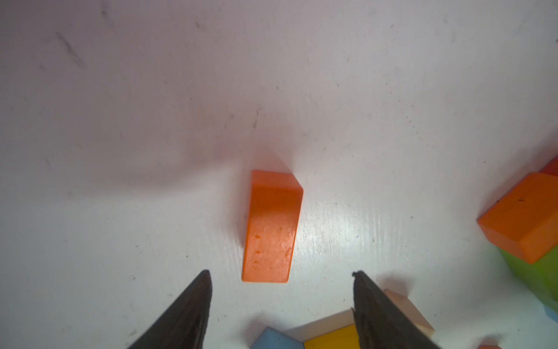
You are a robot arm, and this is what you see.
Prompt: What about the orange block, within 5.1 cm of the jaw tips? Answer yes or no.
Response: yes

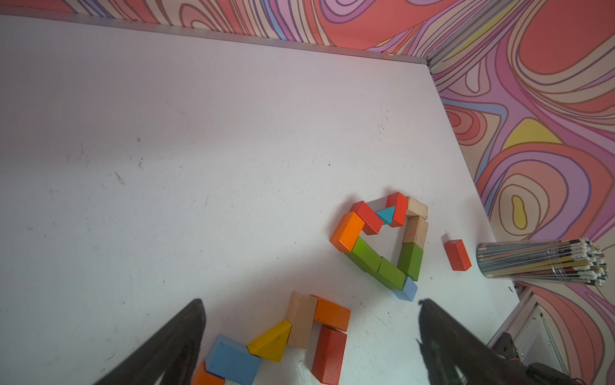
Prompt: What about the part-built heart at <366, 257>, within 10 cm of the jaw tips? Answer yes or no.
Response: no

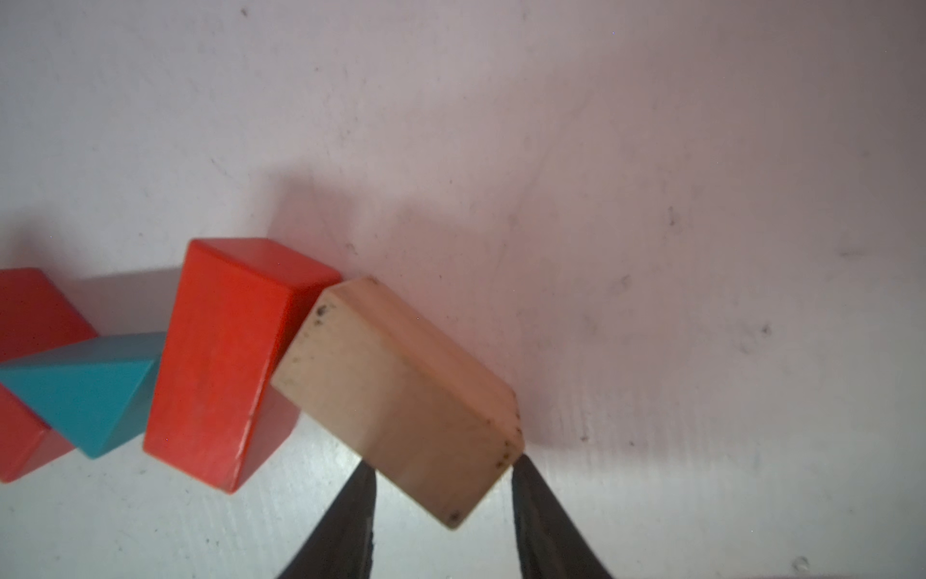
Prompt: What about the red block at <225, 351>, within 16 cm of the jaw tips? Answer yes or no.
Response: yes

